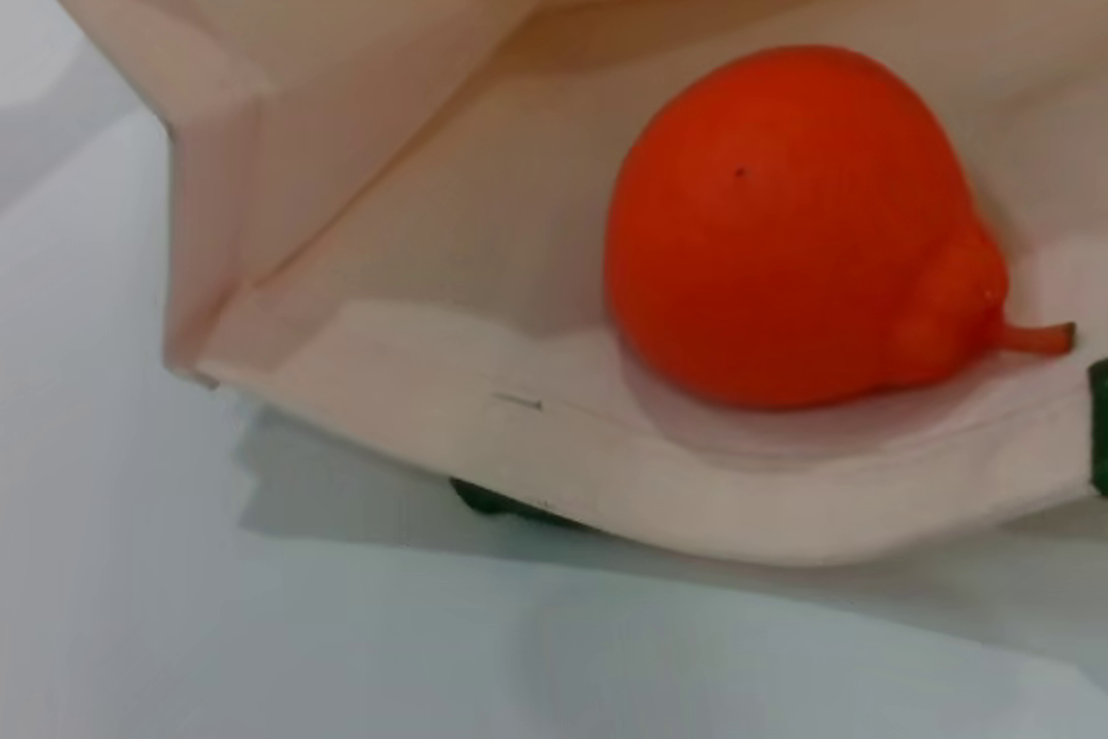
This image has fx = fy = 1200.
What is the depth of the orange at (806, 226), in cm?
25.6
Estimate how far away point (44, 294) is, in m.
0.392
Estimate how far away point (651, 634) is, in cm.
26.4
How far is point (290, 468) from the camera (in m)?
0.320
